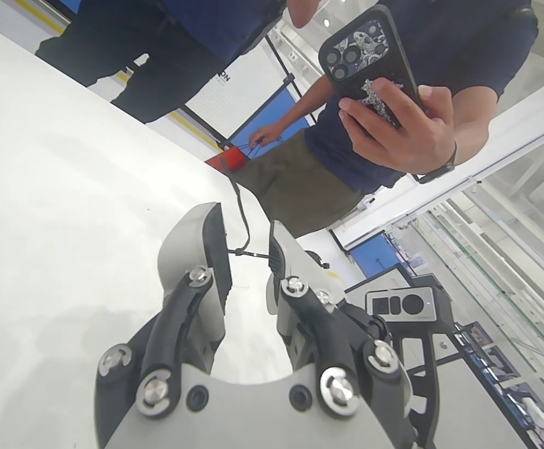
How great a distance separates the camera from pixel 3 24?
1.00 m

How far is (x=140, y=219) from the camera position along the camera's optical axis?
299 millimetres

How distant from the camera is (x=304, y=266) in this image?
10.6 cm

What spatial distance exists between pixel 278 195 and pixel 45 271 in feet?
2.15

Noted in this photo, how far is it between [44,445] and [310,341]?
18.0 cm

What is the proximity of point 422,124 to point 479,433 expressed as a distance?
0.93m

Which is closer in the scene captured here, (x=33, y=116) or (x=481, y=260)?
(x=33, y=116)

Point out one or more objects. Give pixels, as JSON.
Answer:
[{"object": "zip tie", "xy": [234, 186]}]

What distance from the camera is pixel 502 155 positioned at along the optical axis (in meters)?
2.74

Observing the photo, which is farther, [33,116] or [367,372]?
[33,116]

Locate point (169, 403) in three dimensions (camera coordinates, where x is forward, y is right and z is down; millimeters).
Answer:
(56, -23, 41)

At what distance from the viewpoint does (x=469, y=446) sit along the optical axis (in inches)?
27.84

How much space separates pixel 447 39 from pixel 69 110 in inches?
27.22

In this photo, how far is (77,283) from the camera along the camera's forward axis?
19.5 centimetres

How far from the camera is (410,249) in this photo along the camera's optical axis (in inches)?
163.33

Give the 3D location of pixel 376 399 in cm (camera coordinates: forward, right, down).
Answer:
(6.6, 2.6, 4.4)

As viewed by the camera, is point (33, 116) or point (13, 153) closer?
point (13, 153)

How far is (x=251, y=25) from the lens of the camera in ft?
2.14
